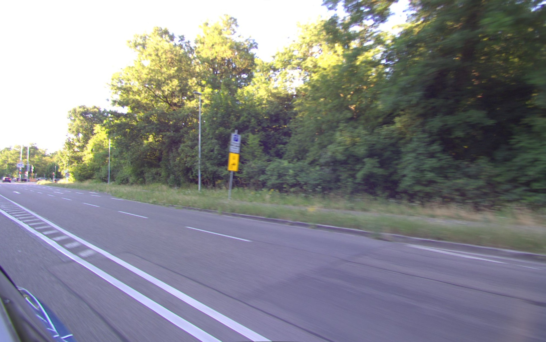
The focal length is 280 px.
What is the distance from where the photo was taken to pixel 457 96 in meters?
13.0

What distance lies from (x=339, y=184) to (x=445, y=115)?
6.15m

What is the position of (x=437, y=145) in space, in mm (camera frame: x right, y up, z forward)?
(7850, 1095, 13219)

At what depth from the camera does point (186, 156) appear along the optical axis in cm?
2789

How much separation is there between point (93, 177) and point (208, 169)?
57168mm

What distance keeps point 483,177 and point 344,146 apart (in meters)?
6.40

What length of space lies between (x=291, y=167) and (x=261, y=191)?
11.1ft

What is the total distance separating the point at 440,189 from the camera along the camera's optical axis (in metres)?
12.6

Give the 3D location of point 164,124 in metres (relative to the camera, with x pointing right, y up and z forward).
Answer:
(-10.96, 4.62, 29.84)

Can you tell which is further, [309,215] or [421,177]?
[421,177]

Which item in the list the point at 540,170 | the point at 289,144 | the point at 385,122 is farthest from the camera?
the point at 289,144

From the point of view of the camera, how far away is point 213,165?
23.7m

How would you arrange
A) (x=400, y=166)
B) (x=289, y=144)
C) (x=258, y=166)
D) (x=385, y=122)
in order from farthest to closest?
(x=289, y=144), (x=258, y=166), (x=385, y=122), (x=400, y=166)

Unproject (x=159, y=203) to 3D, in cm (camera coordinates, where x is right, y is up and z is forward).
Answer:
(-690, -202, 1795)

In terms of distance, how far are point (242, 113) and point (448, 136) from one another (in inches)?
640

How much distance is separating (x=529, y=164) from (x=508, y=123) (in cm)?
230

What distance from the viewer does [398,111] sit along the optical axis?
59.7ft

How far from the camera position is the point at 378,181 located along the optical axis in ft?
49.3

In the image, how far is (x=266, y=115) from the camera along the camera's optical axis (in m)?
25.9

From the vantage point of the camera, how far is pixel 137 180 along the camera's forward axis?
43543mm

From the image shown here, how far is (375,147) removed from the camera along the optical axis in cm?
1642

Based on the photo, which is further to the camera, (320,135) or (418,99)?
(320,135)

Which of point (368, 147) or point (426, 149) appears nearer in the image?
point (426, 149)
